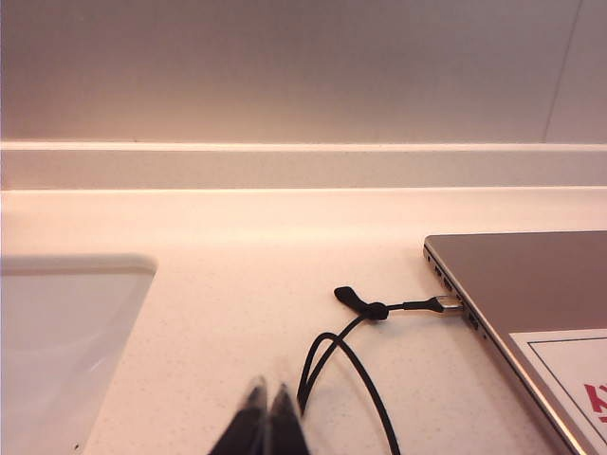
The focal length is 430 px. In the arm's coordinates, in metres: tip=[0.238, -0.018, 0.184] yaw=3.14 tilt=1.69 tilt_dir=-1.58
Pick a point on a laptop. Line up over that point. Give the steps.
Laptop: at (531, 284)
Where the gripper would land: below the picture
Error right in the picture ≈ 0.167 m
Error up in the picture ≈ 0.199 m
Picture right, in the arm's axes = (cos(yaw), sin(yaw)) = (cos(3.14), sin(3.14)) = (-1.000, 0.002)
Picture up, in the arm's axes = (-sin(yaw), cos(yaw)) = (-0.002, -1.000)
Move = error right · picture right + error up · picture up = 0.167 · (-1.000, 0.002) + 0.199 · (-0.002, -1.000) = (-0.167, -0.199) m
Goal = tip + move = (0.238, -0.018) + (-0.167, -0.199) = (0.071, -0.217) m
Length of the move = √((-0.167)² + (-0.199)²) = 0.260 m
Already lined up (within 0.02 m)? 0.260 ≥ 0.02, so no
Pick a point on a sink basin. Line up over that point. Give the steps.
Sink basin: at (57, 332)
Where the gripper would land: below the picture
Error right in the picture ≈ -0.159 m
Error up in the picture ≈ 0.166 m
Picture right, in the arm's axes = (cos(yaw), sin(yaw)) = (cos(3.14), sin(3.14)) = (-1.000, 0.002)
Picture up, in the arm's axes = (-sin(yaw), cos(yaw)) = (-0.002, -1.000)
Move = error right · picture right + error up · picture up = -0.159 · (-1.000, 0.002) + 0.166 · (-0.002, -1.000) = (0.159, -0.166) m
Goal = tip + move = (0.238, -0.018) + (0.159, -0.166) = (0.397, -0.184) m
Length of the move = √(0.159² + (-0.166)²) = 0.230 m
Already lined up (within 0.02 m)? 0.230 ≥ 0.02, so no
